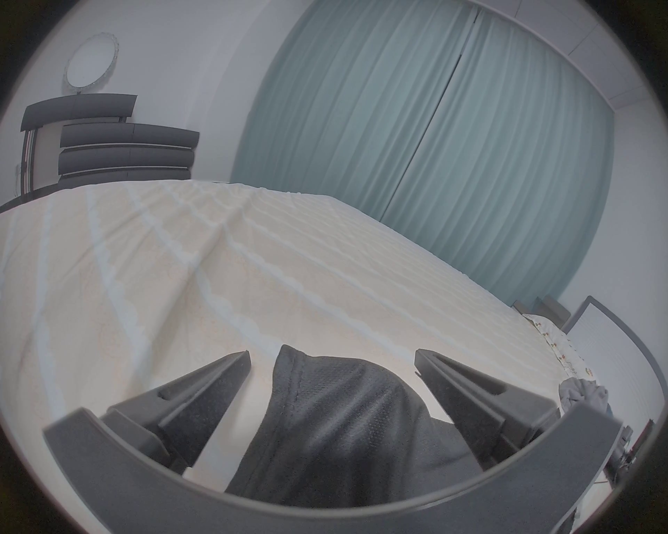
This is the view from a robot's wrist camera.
closer to camera: the spot at pixel (293, 199) or the spot at pixel (499, 245)?
the spot at pixel (293, 199)
What depth does the camera see the spot at pixel (285, 201) at?
0.51 meters
In terms of distance from the camera, by what margin does the spot at pixel (216, 175) exceed the spot at pixel (315, 160)?
0.25 meters
